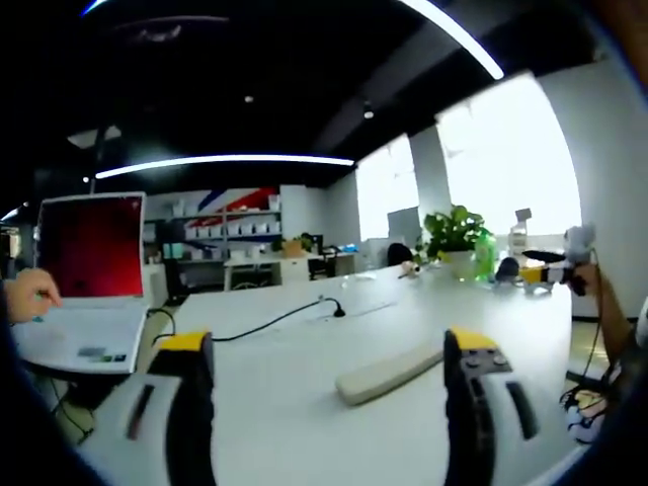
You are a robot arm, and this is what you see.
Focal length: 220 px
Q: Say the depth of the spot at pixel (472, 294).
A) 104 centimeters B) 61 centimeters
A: B
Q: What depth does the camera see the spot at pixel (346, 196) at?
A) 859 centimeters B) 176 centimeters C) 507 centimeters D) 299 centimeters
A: C
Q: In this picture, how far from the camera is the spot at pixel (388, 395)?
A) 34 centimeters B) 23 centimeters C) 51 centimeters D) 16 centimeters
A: B
